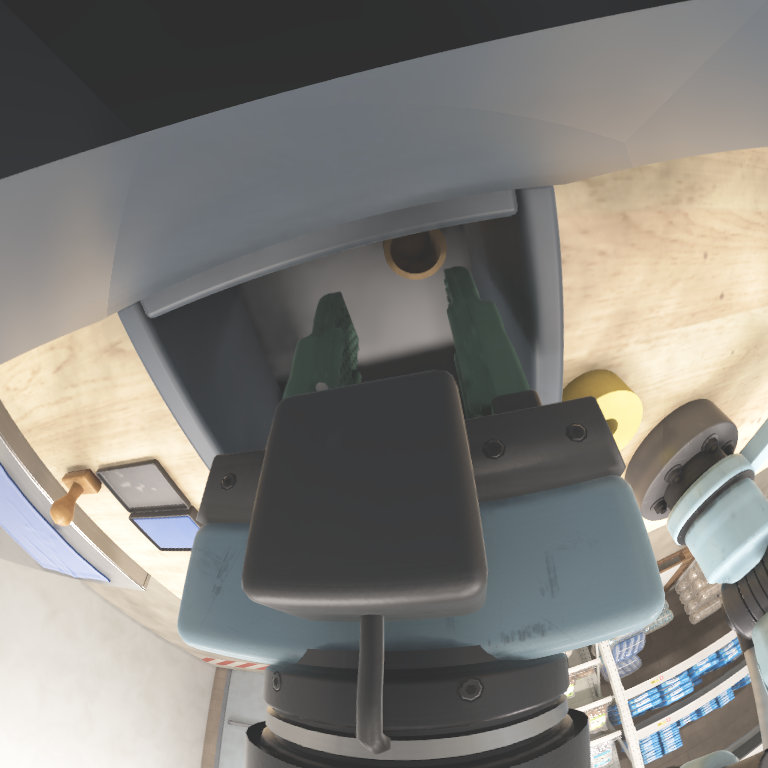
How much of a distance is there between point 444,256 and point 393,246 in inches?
1.62

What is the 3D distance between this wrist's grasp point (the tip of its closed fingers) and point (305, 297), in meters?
0.080

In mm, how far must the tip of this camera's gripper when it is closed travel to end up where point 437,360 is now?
89

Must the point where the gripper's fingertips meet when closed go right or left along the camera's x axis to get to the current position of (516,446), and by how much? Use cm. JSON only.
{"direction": "right", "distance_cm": 2.0}

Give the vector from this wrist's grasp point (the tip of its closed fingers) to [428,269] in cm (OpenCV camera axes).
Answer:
(1.6, -2.3, 1.7)

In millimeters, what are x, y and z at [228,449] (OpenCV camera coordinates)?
(-74, 31, 158)

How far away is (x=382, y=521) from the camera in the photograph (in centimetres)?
4.1

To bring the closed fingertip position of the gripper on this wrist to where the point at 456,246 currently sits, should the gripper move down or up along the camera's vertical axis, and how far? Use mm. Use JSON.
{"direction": "up", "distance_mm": 46}

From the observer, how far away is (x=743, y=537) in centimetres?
18.1

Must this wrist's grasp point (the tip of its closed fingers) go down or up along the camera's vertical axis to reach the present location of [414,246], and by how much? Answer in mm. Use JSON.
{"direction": "up", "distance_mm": 45}

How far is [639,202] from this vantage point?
0.192 m

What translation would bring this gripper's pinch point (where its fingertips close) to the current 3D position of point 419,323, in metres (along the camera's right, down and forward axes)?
(0.016, -0.004, 0.068)

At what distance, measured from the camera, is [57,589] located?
2208mm

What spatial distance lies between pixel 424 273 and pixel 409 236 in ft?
0.121

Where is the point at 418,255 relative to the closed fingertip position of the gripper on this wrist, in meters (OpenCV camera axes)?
(0.014, -0.041, 0.045)

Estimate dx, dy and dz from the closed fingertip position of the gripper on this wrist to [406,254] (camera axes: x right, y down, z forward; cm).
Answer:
(0.7, -4.1, 4.4)

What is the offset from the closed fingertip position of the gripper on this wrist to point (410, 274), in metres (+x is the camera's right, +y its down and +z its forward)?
(0.007, -0.020, 0.017)

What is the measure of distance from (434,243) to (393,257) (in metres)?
0.024

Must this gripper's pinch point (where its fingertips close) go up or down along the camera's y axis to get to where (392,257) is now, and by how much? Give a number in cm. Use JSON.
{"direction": "up", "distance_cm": 3.1}

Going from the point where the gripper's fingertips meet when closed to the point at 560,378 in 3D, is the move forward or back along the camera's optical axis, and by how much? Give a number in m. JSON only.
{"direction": "back", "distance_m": 0.020}
